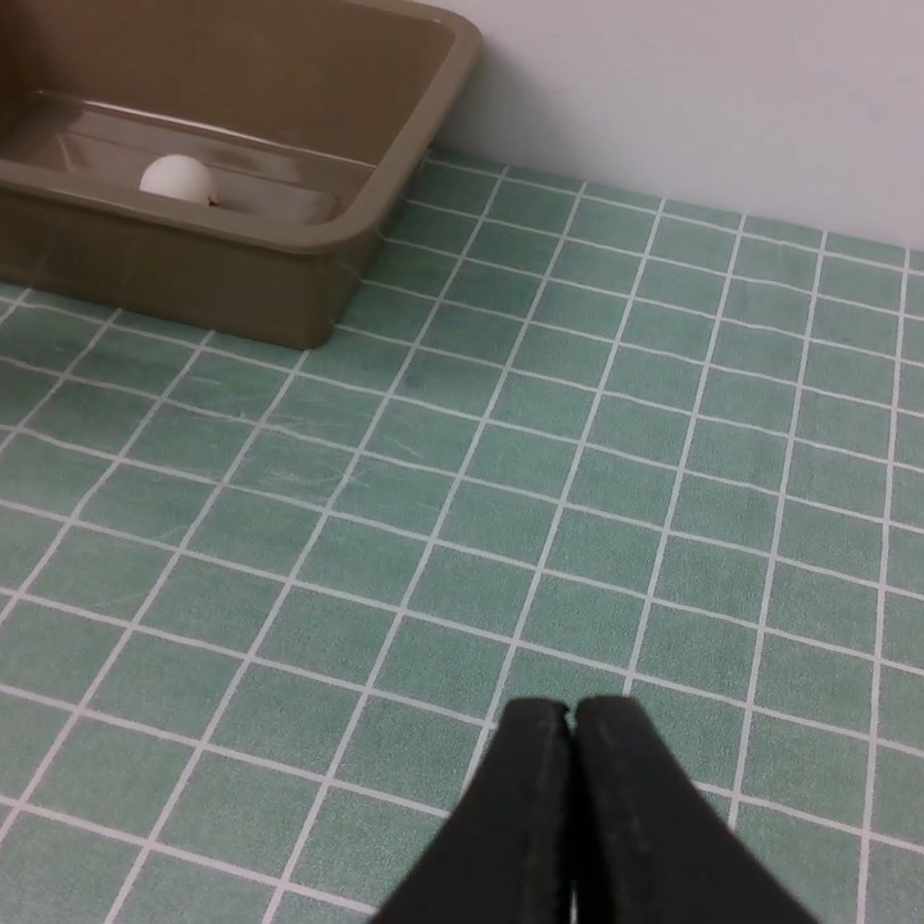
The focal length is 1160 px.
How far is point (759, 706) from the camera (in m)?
0.463
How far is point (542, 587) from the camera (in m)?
0.494
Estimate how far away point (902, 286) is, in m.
0.668
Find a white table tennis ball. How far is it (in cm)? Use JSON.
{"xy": [186, 171], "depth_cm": 62.4}
